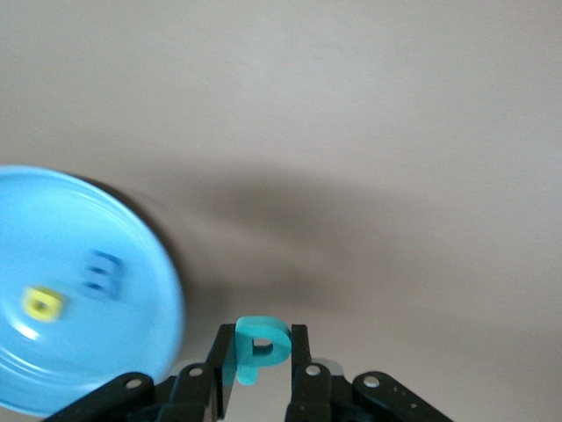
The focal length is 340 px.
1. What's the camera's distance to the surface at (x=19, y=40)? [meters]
0.228
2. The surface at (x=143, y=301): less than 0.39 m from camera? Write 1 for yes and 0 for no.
1
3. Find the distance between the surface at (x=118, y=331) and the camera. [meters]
0.271
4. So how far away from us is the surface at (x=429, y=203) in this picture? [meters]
0.252
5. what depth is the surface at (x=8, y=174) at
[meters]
0.229
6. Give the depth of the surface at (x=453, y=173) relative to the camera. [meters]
0.246
